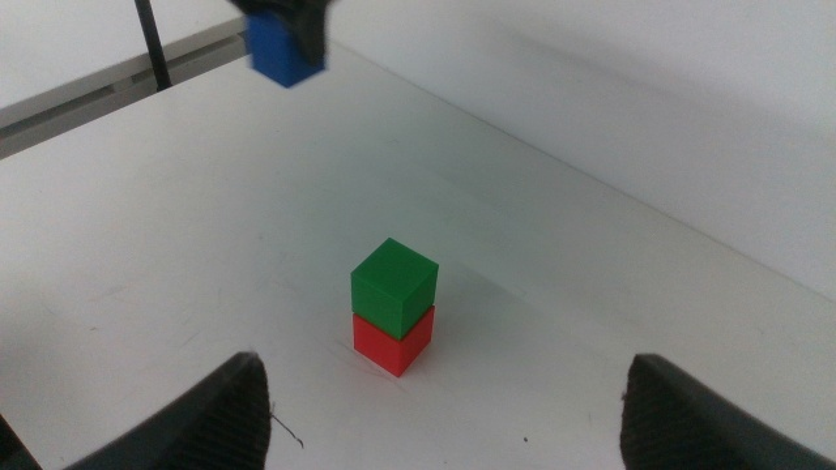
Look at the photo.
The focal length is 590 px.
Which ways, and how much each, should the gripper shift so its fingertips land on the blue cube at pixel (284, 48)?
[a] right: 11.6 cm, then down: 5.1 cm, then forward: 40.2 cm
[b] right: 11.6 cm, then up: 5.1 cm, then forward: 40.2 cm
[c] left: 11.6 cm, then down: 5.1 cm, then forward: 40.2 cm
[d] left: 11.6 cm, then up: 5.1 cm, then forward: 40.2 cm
[d]
